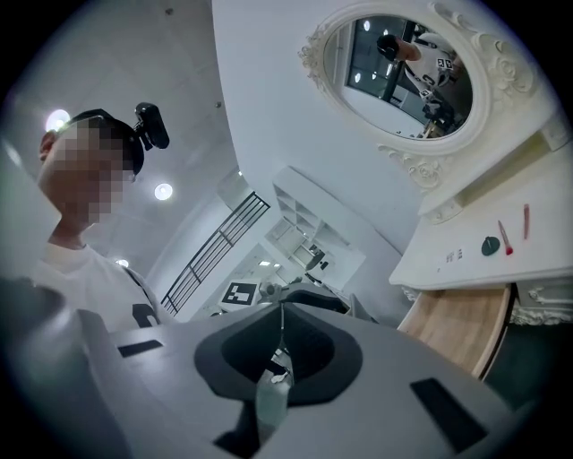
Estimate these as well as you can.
Input: Depth reading at the point at (x=220, y=306)? Measure in m. Reply in plain English.
Output: The camera sees the point at (x=220, y=306) at a depth of 0.19 m.
Input: Depth reading at the point at (x=282, y=171)? Measure in m. Reply in plain English.
Output: The camera sees the point at (x=282, y=171) at a depth of 1.33 m.
Input: Depth reading at the point at (x=207, y=290)? Measure in m. Reply in plain English.
Output: The camera sees the point at (x=207, y=290) at a depth of 3.36 m.
Input: Depth reading at the point at (x=279, y=259)? Measure in m. Reply in plain English.
Output: The camera sees the point at (x=279, y=259) at a depth of 3.27 m.
Input: Depth reading at the point at (x=235, y=206)? Measure in m. Reply in plain English.
Output: The camera sees the point at (x=235, y=206) at a depth of 4.23 m.
Input: Depth reading at the point at (x=263, y=229)? Measure in m. Reply in plain English.
Output: The camera sees the point at (x=263, y=229) at a depth of 3.52 m.
Input: what depth is the point at (x=312, y=159) at
Measure in m. Reply in plain English.
Output: The z-distance from the camera to the point at (x=312, y=159) is 0.99 m.
